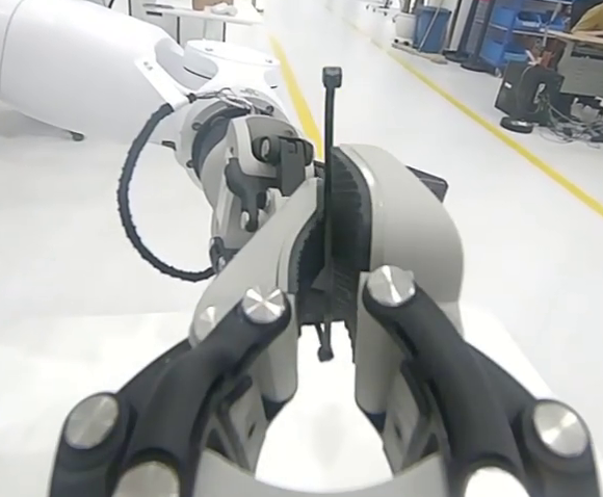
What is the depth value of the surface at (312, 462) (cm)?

~43.6 cm

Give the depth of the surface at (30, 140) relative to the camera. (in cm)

~226.7 cm

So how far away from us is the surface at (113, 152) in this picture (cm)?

~228.9 cm

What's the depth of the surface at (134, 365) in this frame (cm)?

~48.8 cm

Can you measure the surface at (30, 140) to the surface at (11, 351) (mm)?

~2159 mm

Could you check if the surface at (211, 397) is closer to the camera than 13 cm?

yes

